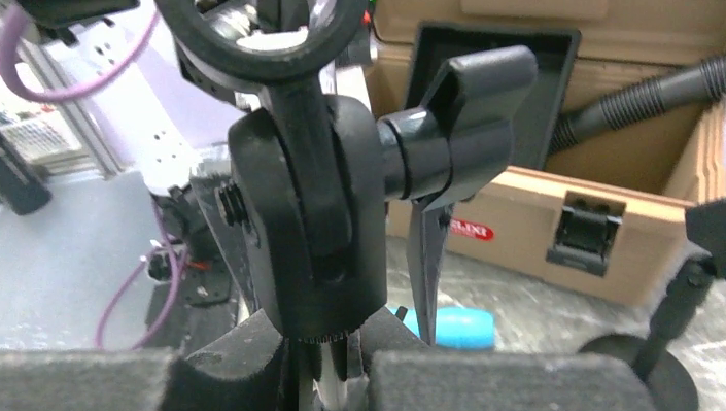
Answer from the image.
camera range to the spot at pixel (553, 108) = 53.6 cm
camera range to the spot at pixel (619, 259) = 45.3 cm
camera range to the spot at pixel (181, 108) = 83.1 cm
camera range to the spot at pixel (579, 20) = 53.5 cm
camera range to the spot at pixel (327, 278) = 7.7 cm
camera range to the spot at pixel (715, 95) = 47.6 cm
